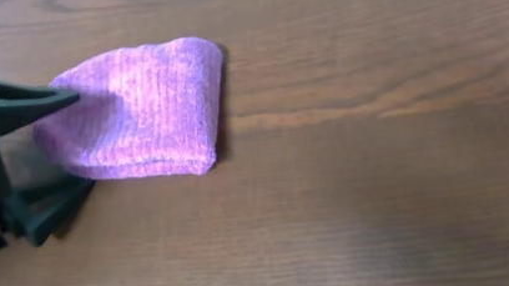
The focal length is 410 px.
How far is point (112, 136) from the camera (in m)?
0.339
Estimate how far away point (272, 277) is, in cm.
29.5
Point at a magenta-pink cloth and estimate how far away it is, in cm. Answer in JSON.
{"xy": [136, 130], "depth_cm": 33.8}
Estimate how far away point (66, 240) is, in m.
0.348
